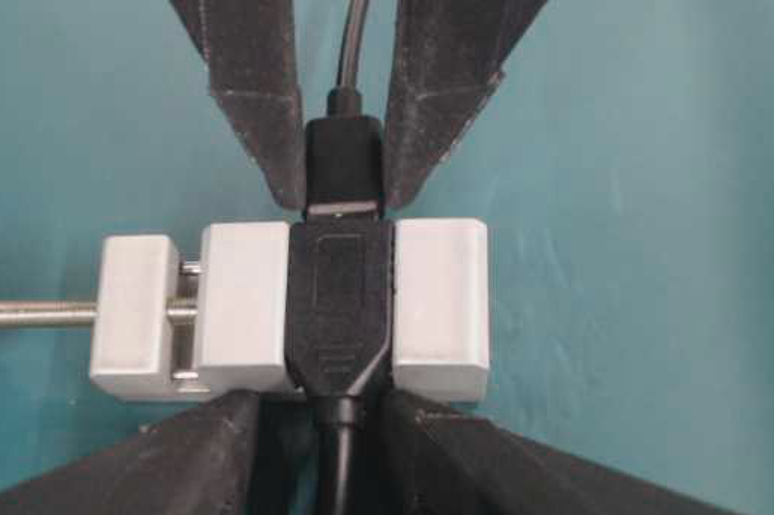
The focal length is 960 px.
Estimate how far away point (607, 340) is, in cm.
15.3
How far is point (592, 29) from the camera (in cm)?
17.6
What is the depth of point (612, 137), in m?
0.167
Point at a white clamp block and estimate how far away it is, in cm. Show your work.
Pixel: (241, 301)
Edge pixels: (238, 222), (243, 388)
Apparent span = sqrt((243 - 238)**2 + (388 - 222)**2) = 166 px
True span ~ 2.4 cm
Depth = focal length * true span / apparent span = 960 * 2.4 / 166 = 13.9 cm
